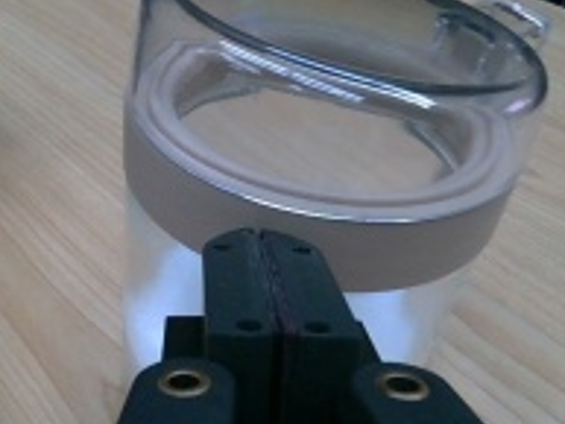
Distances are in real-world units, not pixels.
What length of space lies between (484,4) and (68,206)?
1.137 feet

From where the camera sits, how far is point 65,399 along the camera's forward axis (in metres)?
0.170

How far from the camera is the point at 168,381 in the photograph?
7.2cm

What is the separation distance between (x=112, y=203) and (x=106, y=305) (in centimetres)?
5.5

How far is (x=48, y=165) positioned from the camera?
25.6 cm

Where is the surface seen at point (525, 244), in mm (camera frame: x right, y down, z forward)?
(94, 13, 264)

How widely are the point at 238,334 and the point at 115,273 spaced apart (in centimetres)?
14.5

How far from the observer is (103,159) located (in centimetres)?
26.6

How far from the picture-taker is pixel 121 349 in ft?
0.617

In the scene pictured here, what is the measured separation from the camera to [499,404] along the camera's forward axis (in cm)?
19.6

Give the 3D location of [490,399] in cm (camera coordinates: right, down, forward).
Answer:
(6.2, 5.7, 19.7)

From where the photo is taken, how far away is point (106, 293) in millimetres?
205

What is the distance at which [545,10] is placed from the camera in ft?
1.629

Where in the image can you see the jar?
(326, 133)
